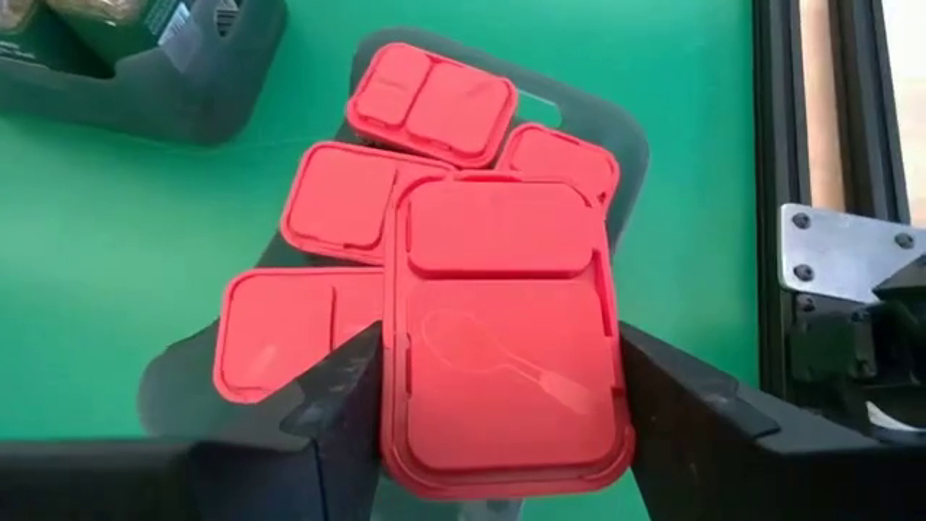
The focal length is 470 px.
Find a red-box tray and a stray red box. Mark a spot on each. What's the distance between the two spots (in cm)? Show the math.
Red-box tray: at (431, 107), depth ≈ 19.5 cm
Stray red box: at (544, 152), depth ≈ 19.4 cm
Difference across the image ≈ 5.1 cm
Depth difference = 19.5 - 19.4 = 0.1 cm
Distance = √(difference across the image² + depth difference²) = √(5.1² + 0.1²) = 5.1 cm
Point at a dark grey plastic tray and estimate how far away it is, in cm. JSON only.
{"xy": [178, 96], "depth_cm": 23.8}
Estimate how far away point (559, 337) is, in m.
0.091
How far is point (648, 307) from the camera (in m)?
0.262
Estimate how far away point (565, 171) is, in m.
0.192
